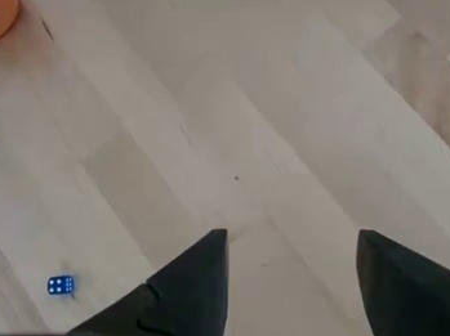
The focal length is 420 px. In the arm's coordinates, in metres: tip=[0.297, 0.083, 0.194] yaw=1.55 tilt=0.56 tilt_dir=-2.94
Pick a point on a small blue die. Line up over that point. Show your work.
Small blue die: at (61, 282)
Where the gripper would land: (309, 256)
Gap right in the picture: about -0.193 m
Gap up in the picture: about -0.022 m
Picture right, in the arm's axes = (cos(yaw), sin(yaw)) = (cos(1.55), sin(1.55)) = (0.021, 1.000)
Picture up, in the arm's axes = (-sin(yaw), cos(yaw)) = (-1.000, 0.021)
Move = gap right * picture right + gap up * picture up = -0.193 * (0.021, 1.000) + (-0.022) * (-1.000, 0.021) = (0.018, -0.193) m
New position = tip + move = (0.297, 0.083) + (0.018, -0.193) = (0.315, -0.110) m
Distance to move = sqrt(0.018^2 + (-0.193)^2) = 0.194 m
Lined up before the move (within 0.02 m)? 0.194 >= 0.02, so no
